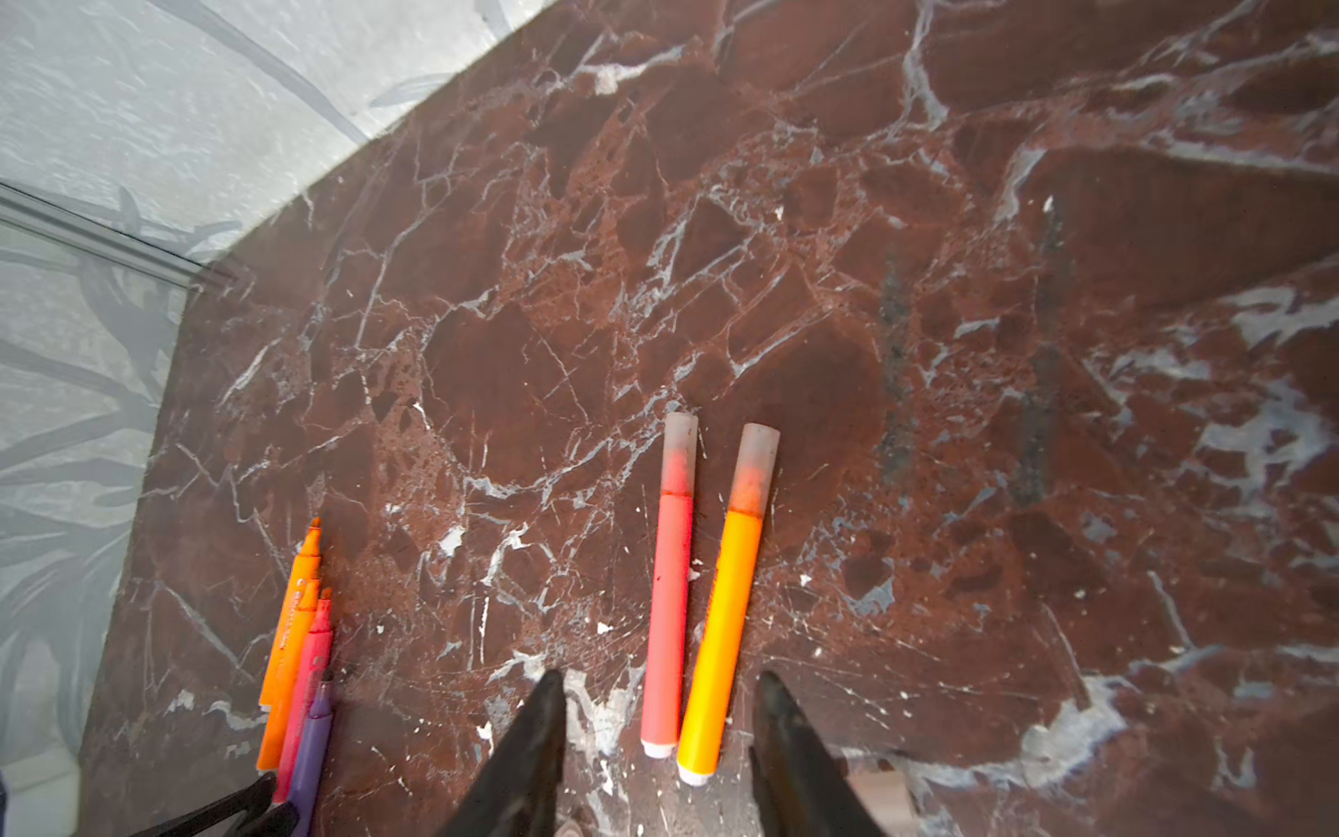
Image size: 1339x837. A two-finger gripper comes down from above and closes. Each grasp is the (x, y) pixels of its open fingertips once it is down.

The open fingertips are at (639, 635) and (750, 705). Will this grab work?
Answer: Yes

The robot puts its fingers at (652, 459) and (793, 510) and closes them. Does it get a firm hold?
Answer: Yes

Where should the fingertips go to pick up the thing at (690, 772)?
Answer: [[639, 561], [777, 610]]

